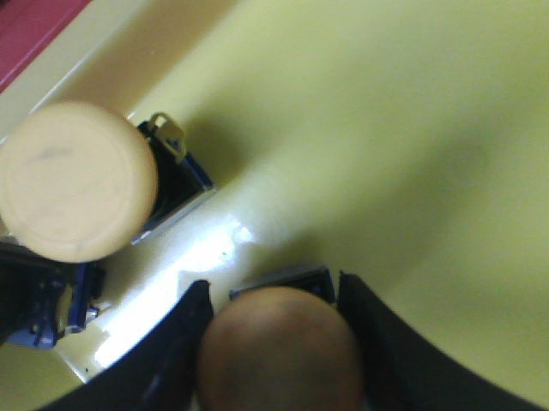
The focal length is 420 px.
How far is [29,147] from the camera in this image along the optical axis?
0.335 ft

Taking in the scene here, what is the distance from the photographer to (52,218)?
10.2 centimetres

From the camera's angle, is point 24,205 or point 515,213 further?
point 515,213

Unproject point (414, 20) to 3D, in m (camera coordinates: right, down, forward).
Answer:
(0.057, -0.070, 0.170)

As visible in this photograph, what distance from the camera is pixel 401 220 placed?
0.555 feet

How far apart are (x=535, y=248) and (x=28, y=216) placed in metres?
0.173

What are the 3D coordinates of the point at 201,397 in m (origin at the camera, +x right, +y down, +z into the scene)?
(-0.015, 0.044, 0.092)

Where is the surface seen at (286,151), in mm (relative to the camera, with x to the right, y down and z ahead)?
(6, -18, 173)

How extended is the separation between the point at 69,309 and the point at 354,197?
0.112 m

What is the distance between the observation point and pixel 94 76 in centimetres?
15.3

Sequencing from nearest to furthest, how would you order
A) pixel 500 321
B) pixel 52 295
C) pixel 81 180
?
pixel 81 180
pixel 52 295
pixel 500 321

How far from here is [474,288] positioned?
0.166 metres

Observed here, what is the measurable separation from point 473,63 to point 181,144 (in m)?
0.118

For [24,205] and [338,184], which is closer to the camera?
[24,205]

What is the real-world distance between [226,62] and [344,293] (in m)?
0.112

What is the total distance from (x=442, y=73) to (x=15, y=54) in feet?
0.523

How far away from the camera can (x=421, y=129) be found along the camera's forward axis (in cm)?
16.9

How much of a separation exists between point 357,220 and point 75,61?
11.9cm

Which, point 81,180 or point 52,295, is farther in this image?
point 52,295

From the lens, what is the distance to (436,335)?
167 mm

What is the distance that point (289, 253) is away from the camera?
0.565ft

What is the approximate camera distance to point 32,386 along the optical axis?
165 millimetres

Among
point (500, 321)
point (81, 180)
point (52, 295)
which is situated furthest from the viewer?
point (500, 321)
